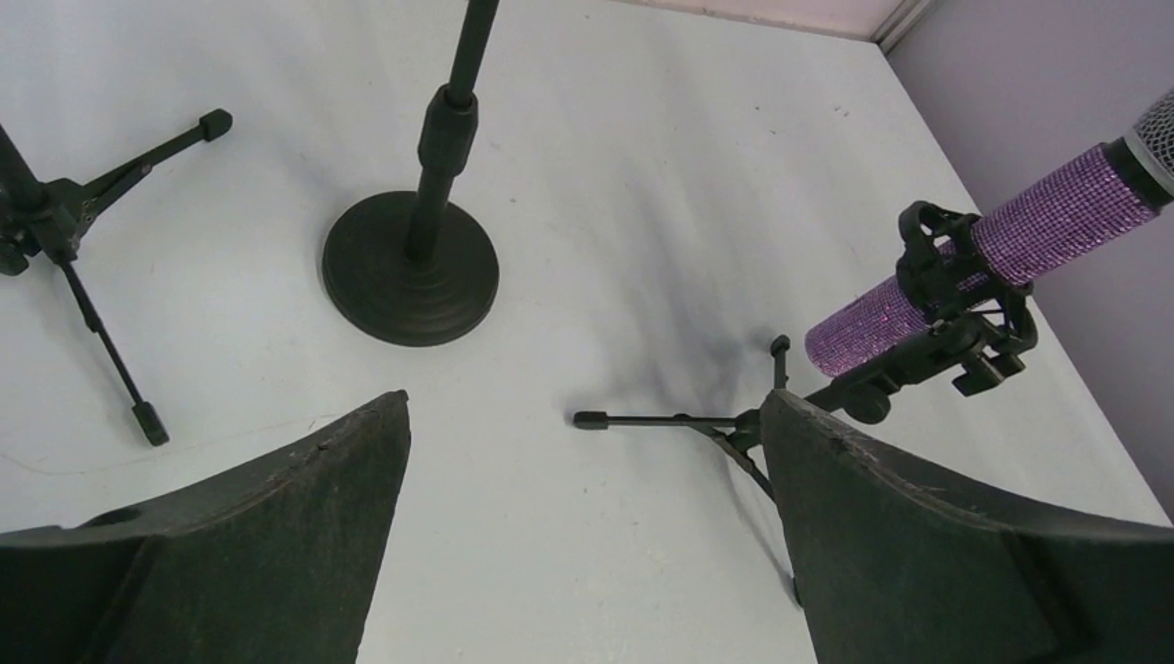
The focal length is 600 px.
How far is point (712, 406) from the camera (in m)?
0.432
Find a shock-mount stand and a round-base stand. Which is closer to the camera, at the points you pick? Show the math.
Shock-mount stand: at (50, 210), depth ~ 28.1 cm
Round-base stand: at (417, 305), depth ~ 36.4 cm
Depths: 28.1 < 36.4
Closer: shock-mount stand
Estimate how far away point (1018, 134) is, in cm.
70.9
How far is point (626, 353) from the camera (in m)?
0.424
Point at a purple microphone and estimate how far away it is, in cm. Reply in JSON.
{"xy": [1106, 192], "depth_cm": 25.8}
